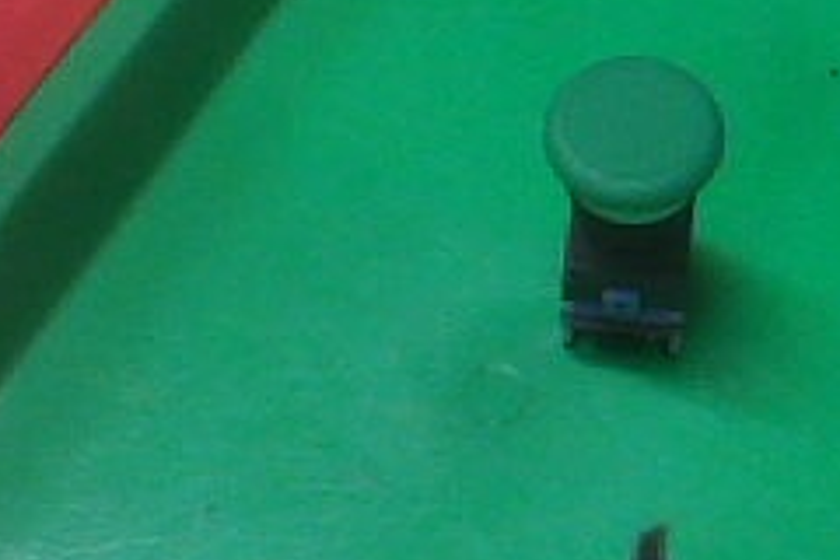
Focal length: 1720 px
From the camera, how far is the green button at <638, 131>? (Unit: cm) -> Along the camera's viewing axis, the green button at <638, 131> is 35.9 centimetres out.
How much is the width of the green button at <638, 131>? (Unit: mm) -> Width-wise, the green button at <638, 131> comes in at 36 millimetres.
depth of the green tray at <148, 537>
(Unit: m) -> The camera sees the green tray at <148, 537> at a depth of 0.390 metres.
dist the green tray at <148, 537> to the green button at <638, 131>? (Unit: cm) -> The estimated distance from the green button at <638, 131> to the green tray at <148, 537> is 14.5 centimetres.
